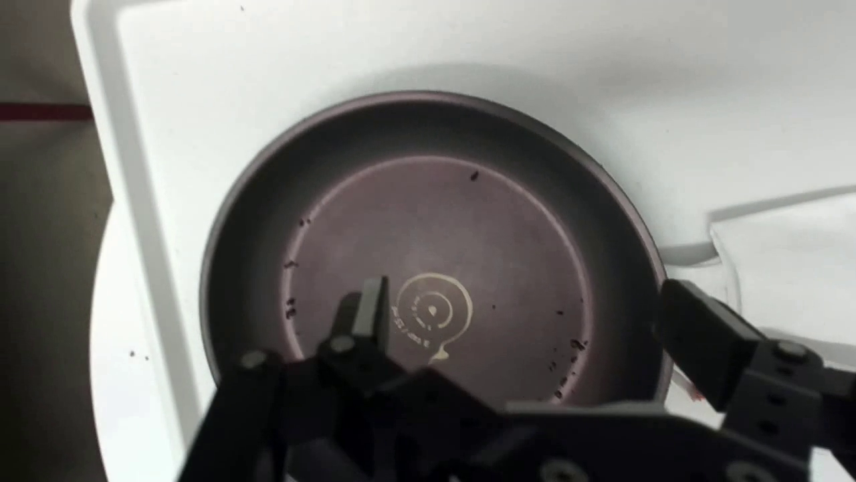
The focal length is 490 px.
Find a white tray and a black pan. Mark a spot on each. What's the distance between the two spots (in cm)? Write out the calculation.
White tray: at (697, 91), depth: about 31.3 cm
Black pan: at (420, 188), depth: about 35.9 cm
Difference in the image plane: about 18.6 cm
Depth difference = 35.9 - 31.3 = 4.6 cm
Distance = sqrt(difference in the image plane^2 + depth difference^2) = sqrt(18.6^2 + 4.6^2) = 19.2 cm
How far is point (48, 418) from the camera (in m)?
1.436
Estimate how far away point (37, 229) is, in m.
1.294
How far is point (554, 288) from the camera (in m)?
0.359
